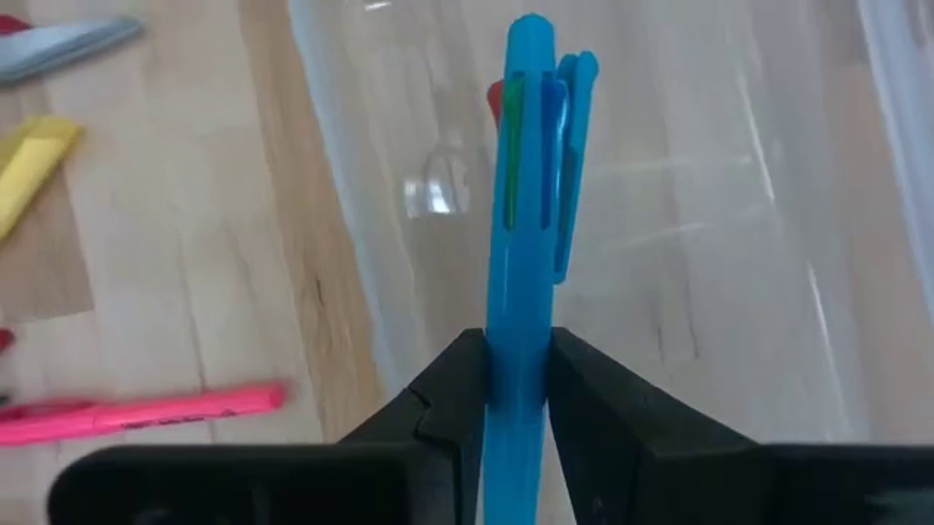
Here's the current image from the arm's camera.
Input: Toward the pink marker near (56,420), does the yellow highlighter near (34,148) need to move up or down in the image?
Output: down
Input: Would a straight-line move of 9cm from the gripper's fingertips be too short to reach the blue pen near (546,89)? (Y/N)
Output: N
Input: Toward the yellow highlighter near (34,148): must the blue pen near (546,89) shift left or right in the frame?
Output: left
